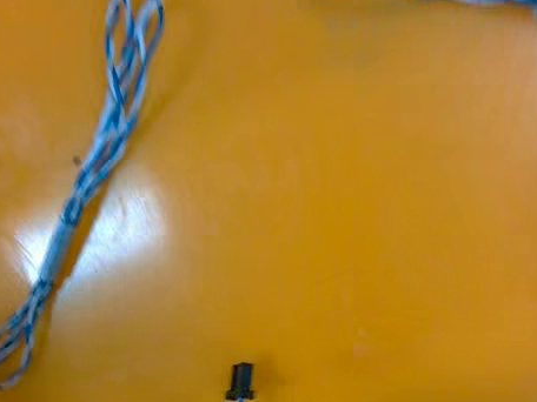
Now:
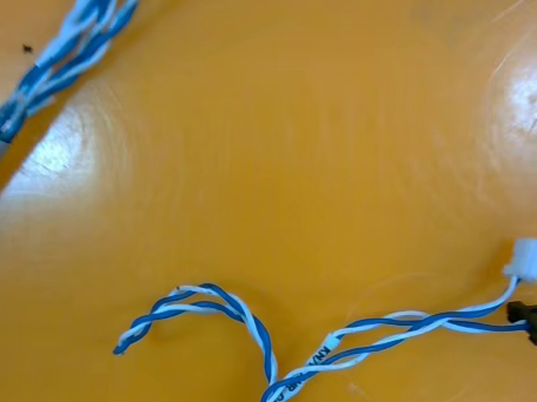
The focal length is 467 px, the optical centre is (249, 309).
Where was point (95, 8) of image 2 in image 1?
[112, 122]
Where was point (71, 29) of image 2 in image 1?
[100, 139]
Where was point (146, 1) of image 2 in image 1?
[144, 107]
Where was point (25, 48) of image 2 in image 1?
[74, 160]
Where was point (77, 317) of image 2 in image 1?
[144, 337]
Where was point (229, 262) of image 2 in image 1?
[241, 272]
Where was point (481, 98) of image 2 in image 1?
[397, 101]
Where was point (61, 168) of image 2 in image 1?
[113, 235]
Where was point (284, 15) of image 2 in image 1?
[237, 88]
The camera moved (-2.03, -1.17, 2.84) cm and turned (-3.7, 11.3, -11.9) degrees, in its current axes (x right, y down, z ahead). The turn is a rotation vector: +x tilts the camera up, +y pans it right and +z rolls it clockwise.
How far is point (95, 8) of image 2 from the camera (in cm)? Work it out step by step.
Match in image 1: (112, 122)
Lens distortion: too large to triangulate
Depth by eye ≈ 8.7 cm
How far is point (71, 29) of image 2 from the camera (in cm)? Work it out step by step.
Match in image 1: (100, 139)
Lens distortion: small
Without the rotation = (100, 139) rotated by (3.7, -11.3, 11.9) degrees = (32, 48)
Shift in x = 32 - 71 = -39 px
Pixels from centre = 32 - 249 = -217 px
Depth = (focal length · move right - pixels from centre · move ahead) / shift = (467 · (-2.03) - (-217) · 2.84) / (-39) = (-948.01 - (-616.28)) / (-39) = -331.73 / (-39) = 8.5 cm
